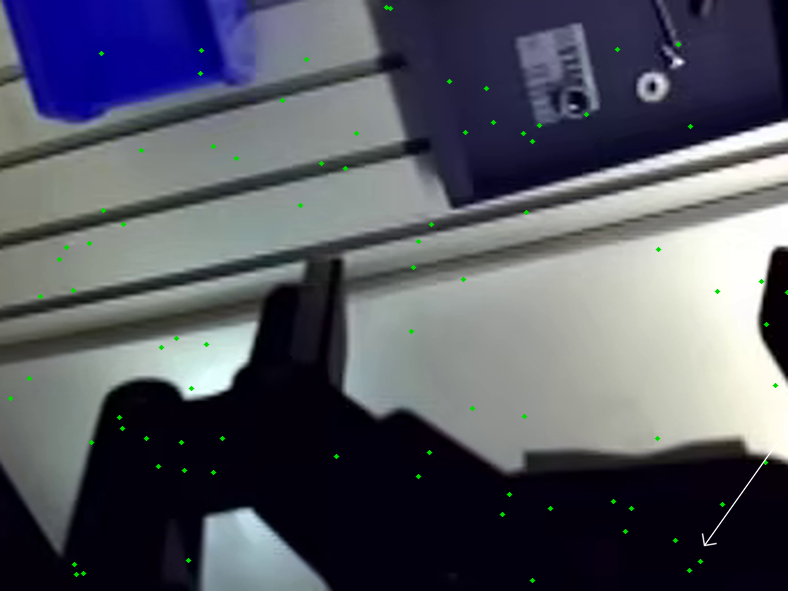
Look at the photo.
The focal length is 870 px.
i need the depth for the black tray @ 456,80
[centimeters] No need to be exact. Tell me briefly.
It's 46 centimetres away.
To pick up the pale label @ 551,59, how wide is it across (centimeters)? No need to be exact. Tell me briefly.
Approximately 4 centimetres.
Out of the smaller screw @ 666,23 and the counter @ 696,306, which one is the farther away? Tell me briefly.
It's the counter.
